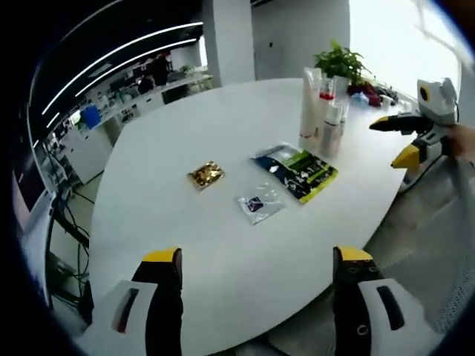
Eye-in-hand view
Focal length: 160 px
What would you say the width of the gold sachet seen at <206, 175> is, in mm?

around 57 millimeters

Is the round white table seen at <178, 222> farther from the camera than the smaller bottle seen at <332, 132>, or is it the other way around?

the smaller bottle

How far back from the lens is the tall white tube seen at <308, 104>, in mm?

around 272 millimeters

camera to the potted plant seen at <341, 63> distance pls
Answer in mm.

around 618 millimeters

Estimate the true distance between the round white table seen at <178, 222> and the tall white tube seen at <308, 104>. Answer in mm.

around 326 millimeters

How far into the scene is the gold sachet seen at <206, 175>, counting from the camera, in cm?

around 30.8 centimeters

